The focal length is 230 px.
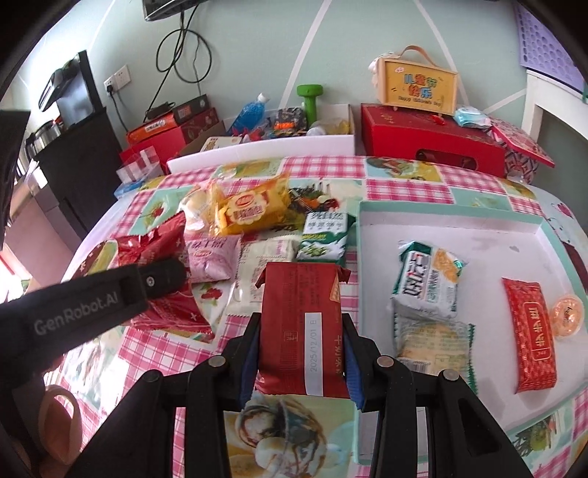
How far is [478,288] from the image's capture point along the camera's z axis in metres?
0.17

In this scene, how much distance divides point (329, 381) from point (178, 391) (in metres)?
0.06

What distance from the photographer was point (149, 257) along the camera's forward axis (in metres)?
0.11

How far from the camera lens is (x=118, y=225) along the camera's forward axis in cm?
32.9

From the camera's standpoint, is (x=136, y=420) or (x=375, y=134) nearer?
(x=136, y=420)

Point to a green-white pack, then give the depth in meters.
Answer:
[426,279], 0.157 meters

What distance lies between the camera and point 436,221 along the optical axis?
0.22 m

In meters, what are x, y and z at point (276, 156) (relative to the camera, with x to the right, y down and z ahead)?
(-0.040, -0.189, 0.384)

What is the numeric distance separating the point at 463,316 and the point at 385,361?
13.7cm

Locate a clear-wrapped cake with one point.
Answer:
(430, 342)

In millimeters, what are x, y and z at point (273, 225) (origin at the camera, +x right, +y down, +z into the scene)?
(-27, -38, 247)

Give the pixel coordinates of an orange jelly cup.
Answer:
(568, 316)

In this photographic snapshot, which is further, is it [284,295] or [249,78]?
[249,78]

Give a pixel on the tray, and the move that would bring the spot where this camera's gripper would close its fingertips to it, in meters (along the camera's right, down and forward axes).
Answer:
(459,228), offset (0.194, -0.074, 0.091)

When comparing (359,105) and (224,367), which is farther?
(359,105)

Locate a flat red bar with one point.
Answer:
[531,331]

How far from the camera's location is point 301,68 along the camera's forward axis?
1.550 ft

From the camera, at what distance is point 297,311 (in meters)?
0.11

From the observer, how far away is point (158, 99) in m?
0.54

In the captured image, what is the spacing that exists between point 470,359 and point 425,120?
1.635 feet

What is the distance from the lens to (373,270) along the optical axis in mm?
204

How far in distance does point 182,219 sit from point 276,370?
0.10m
